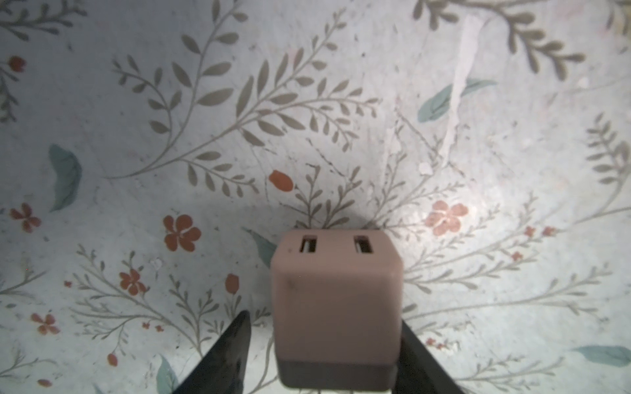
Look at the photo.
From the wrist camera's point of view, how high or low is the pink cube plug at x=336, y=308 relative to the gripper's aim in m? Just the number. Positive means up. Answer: +0.032
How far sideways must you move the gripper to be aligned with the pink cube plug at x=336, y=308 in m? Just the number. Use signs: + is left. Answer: -0.006
